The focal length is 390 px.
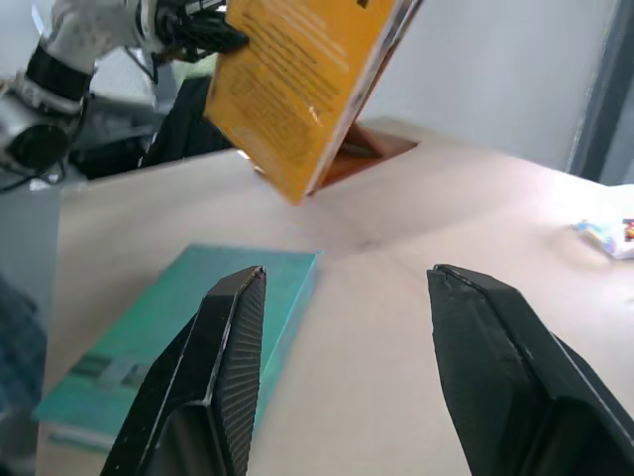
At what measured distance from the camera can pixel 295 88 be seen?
0.370m

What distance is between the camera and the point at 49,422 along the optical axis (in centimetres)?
28.5

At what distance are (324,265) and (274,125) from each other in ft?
0.550

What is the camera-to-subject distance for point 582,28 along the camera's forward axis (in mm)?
816

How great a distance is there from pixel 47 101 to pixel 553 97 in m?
0.929

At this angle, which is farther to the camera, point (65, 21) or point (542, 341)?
point (65, 21)

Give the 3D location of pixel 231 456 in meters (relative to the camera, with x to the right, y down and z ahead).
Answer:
(-0.013, 0.037, 0.066)

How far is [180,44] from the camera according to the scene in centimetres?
40.8

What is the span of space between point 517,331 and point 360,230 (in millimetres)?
458

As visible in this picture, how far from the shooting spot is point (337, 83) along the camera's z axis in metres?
0.339

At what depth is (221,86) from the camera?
432 millimetres

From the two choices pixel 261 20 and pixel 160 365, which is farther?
pixel 261 20

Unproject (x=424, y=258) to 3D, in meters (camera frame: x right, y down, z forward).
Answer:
(0.133, 0.023, 0.462)

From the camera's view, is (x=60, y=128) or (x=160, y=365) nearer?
(x=160, y=365)

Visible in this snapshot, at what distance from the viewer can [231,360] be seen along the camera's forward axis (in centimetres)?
6.8

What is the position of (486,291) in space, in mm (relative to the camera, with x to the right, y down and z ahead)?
(34, 10, 75)

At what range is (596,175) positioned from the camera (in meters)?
0.845

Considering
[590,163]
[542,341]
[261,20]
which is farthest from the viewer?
[590,163]

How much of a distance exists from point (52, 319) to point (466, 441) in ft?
1.520

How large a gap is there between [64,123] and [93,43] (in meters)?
0.097

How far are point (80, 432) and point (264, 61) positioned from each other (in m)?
0.353

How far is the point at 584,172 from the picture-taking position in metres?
0.842

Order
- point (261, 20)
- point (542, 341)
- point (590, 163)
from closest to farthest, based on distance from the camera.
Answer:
point (542, 341) < point (261, 20) < point (590, 163)
